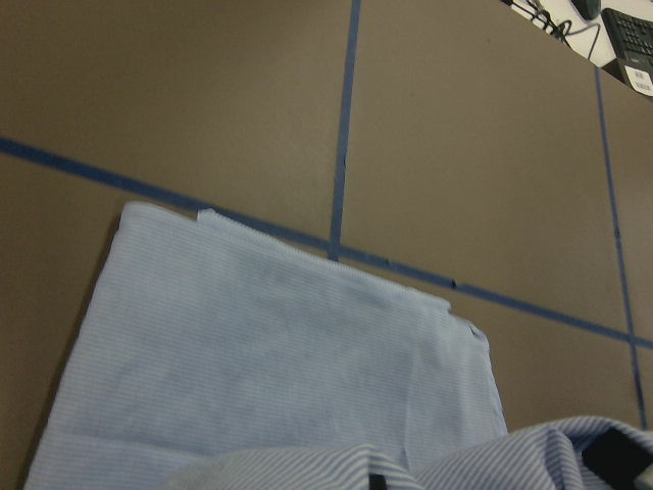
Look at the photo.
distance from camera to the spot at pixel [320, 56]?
Its depth is about 44.1 cm.
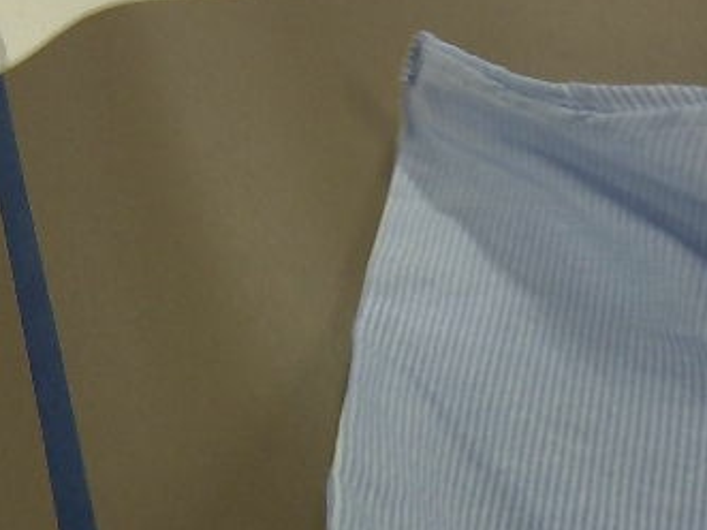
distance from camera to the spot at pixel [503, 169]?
Its depth is about 30.7 cm.
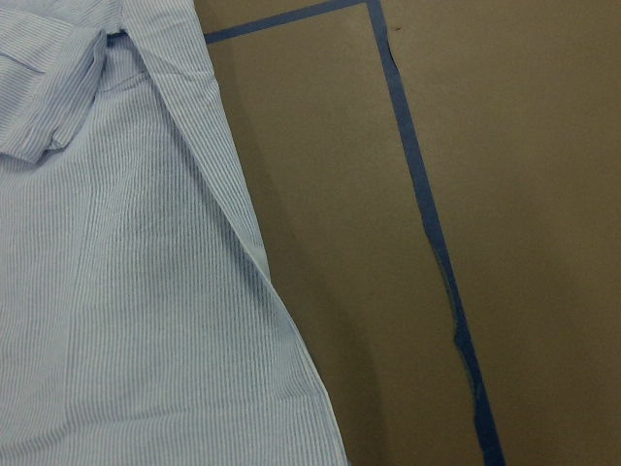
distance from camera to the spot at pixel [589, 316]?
Its depth is about 23.9 cm.
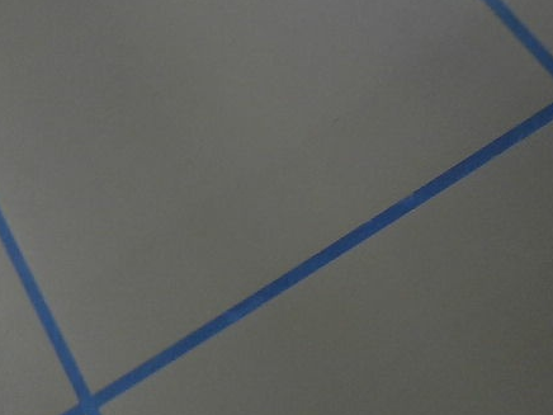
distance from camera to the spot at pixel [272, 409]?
Its depth is about 38.8 cm.
